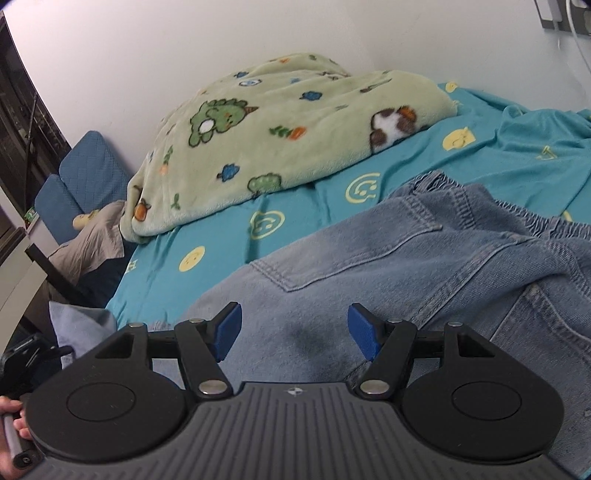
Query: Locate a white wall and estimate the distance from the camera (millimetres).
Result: x=148, y=44, 836 millimeters
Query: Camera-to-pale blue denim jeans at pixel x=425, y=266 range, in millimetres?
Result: about 166 millimeters
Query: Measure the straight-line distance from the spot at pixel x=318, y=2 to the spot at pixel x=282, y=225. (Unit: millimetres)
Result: about 1054 millimeters
